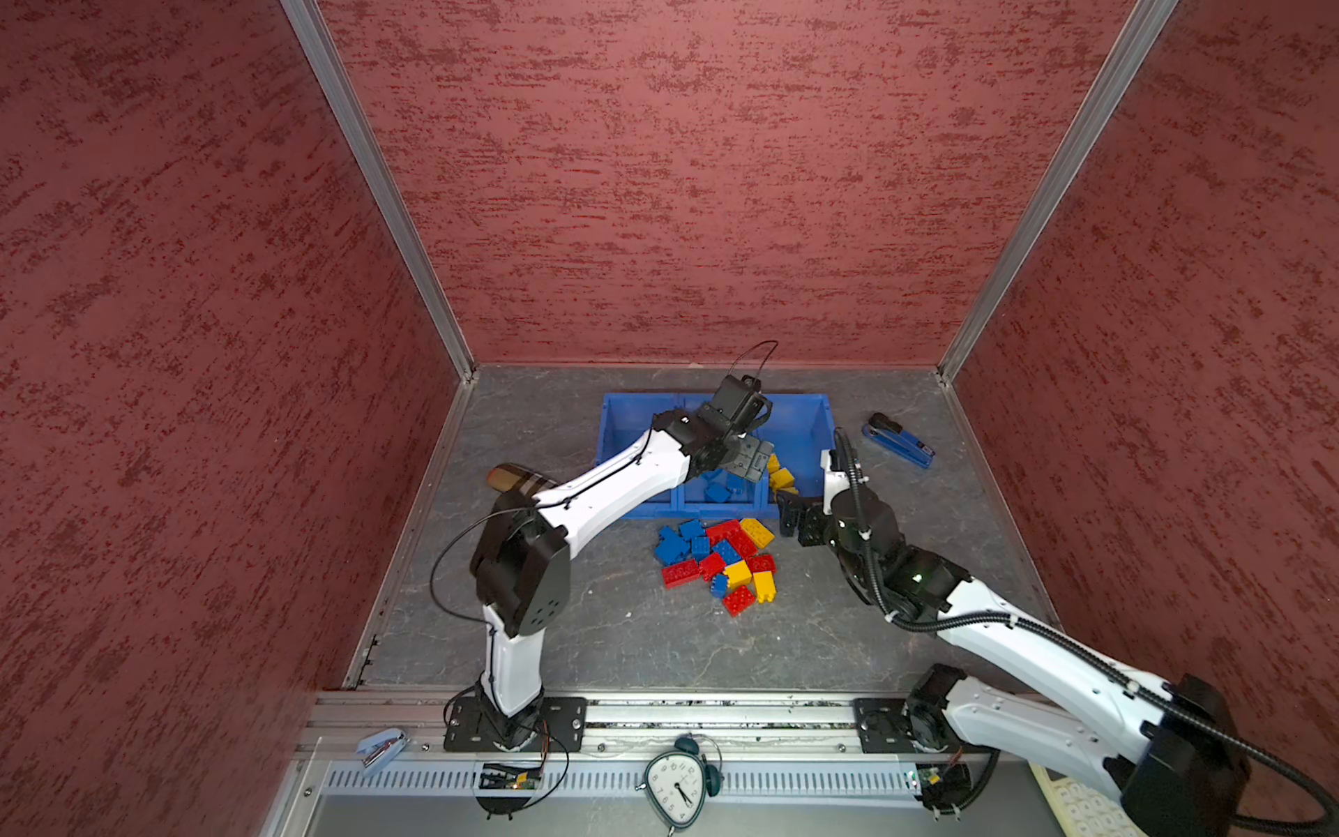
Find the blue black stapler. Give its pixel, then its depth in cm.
(887, 434), 107.2 cm
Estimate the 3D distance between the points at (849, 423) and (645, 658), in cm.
65.6
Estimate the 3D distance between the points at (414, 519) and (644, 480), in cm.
72.0
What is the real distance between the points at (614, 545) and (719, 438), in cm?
43.0
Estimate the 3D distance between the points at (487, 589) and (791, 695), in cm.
53.0
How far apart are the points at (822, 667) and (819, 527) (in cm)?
27.2
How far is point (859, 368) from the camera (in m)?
1.242
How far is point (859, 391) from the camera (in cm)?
119.8
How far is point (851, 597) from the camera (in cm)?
89.0
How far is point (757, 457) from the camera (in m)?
0.791
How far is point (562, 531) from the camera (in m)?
0.485
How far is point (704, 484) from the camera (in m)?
1.016
